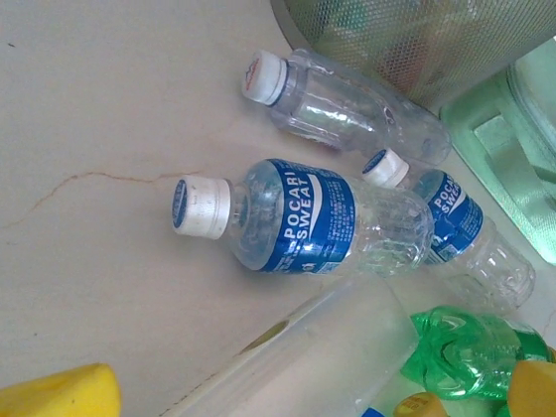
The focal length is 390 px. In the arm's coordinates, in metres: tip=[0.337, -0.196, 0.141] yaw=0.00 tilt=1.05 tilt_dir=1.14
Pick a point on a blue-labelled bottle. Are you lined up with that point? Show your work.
Blue-labelled bottle: pixel (477, 262)
Going straight down, the gripper lands at: (200, 400)
Gap right in the image ≈ 0.202 m
Gap up in the image ≈ 0.101 m
Image right, in the arm's axes = (cos(yaw), sin(yaw)) = (cos(0.00), sin(0.00)) = (1.000, 0.000)
Image up, in the arm's axes = (-sin(yaw), cos(yaw)) = (0.000, 1.000)
Move = gap right · image right + gap up · image up = 0.202 · (1.000, 0.000) + 0.101 · (0.000, 1.000) = (0.202, 0.101) m
Target = tip + move = (0.337, -0.196) + (0.202, 0.101) = (0.539, -0.095) m
Distance to move = √(0.202² + 0.101²) = 0.226 m
Lined up (within 0.02 m)? 0.226 ≥ 0.02, so no
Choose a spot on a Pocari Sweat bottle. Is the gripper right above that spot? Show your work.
Pocari Sweat bottle: pixel (296, 217)
Going straight down, the gripper lands at: (200, 400)
Gap right in the image ≈ 0.034 m
Gap up in the image ≈ 0.084 m
Image right, in the arm's axes = (cos(yaw), sin(yaw)) = (cos(0.00), sin(0.00)) = (1.000, 0.000)
Image up, in the arm's axes = (-sin(yaw), cos(yaw)) = (0.000, 1.000)
Move = gap right · image right + gap up · image up = 0.034 · (1.000, 0.000) + 0.084 · (0.000, 1.000) = (0.034, 0.084) m
Target = tip + move = (0.337, -0.196) + (0.034, 0.084) = (0.371, -0.112) m
Distance to move = √(0.034² + 0.084²) = 0.091 m
Lined up (within 0.02 m)? 0.091 ≥ 0.02, so no
